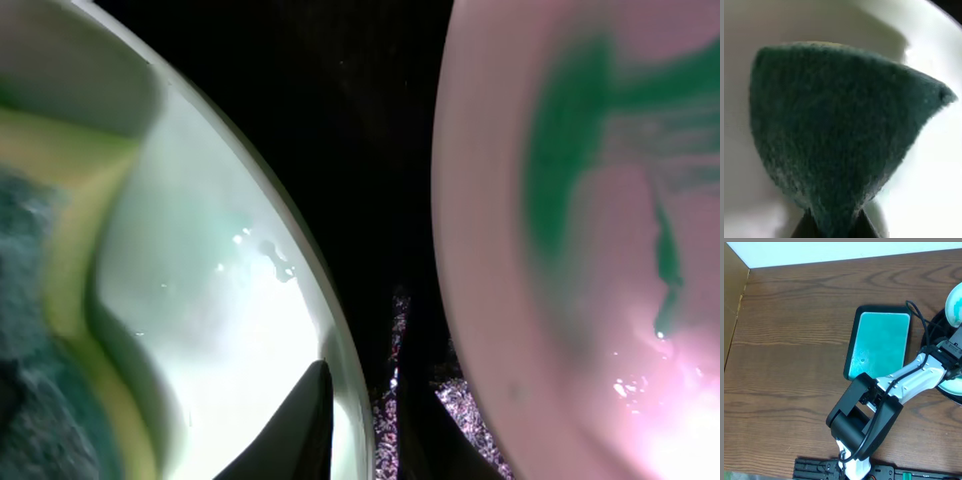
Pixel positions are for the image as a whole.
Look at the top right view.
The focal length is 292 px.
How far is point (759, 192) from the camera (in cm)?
10.6
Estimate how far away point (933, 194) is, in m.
0.127
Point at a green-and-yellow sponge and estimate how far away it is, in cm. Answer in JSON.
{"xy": [832, 139], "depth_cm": 7.7}
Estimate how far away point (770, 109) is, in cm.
8.4
